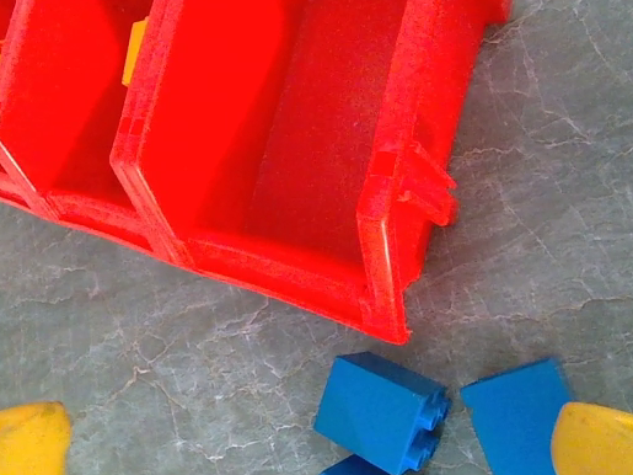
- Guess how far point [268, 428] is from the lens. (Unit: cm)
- 23.8 cm
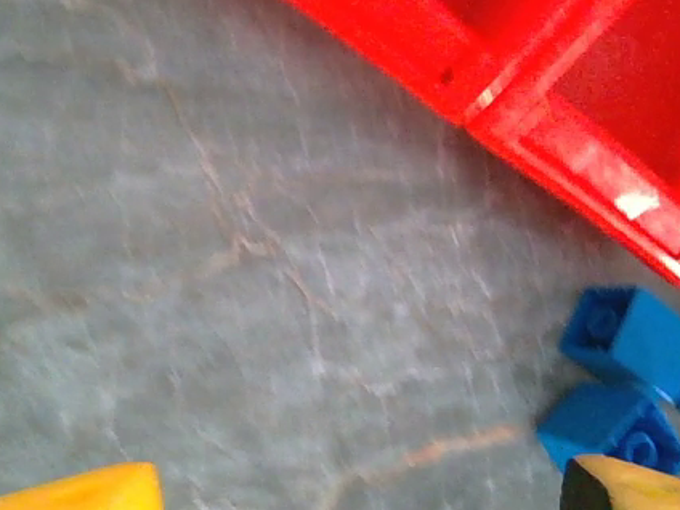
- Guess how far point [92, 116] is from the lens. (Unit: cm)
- 21.0 cm
